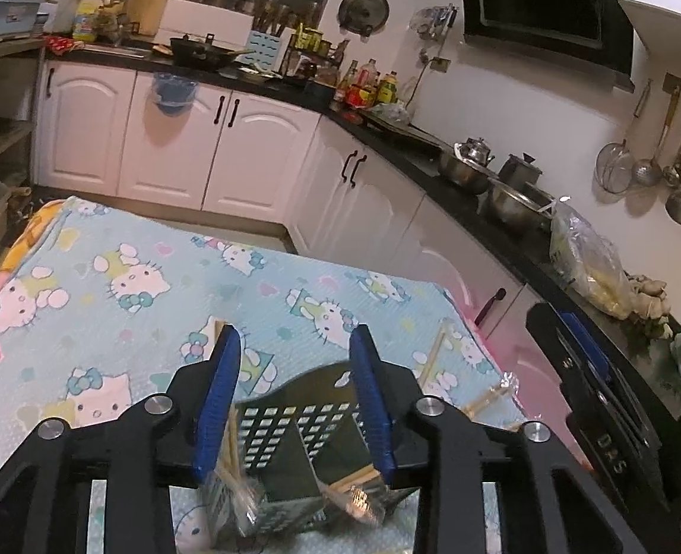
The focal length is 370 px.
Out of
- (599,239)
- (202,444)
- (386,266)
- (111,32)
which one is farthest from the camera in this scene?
(111,32)

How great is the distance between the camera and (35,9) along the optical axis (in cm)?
69.8

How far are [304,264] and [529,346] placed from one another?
45.5cm

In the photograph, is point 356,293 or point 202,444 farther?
point 356,293

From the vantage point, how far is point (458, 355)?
59.8cm

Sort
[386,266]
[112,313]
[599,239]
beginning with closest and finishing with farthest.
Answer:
[112,313]
[599,239]
[386,266]

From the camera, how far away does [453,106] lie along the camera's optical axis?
5.153 feet

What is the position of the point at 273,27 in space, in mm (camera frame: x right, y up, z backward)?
(-330, 1363, -1646)

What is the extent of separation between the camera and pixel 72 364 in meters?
0.293

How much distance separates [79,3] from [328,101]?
1.455 metres

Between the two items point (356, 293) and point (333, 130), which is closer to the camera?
point (356, 293)

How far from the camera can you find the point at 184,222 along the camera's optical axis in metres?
1.592

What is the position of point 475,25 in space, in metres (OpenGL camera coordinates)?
(0.650, 1.094, -1.284)

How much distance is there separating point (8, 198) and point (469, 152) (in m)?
1.586

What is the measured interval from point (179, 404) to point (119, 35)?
1923mm

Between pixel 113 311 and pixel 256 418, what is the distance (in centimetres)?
25.4

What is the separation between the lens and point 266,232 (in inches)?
69.39

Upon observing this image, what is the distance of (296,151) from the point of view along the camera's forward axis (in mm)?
1578

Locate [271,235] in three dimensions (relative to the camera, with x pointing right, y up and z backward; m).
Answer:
(-0.340, 0.203, -1.775)

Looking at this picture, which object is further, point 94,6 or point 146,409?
point 94,6

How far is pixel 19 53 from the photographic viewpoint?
79.7 cm

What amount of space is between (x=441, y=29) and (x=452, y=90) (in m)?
0.407

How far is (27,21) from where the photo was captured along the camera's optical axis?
69.4 centimetres
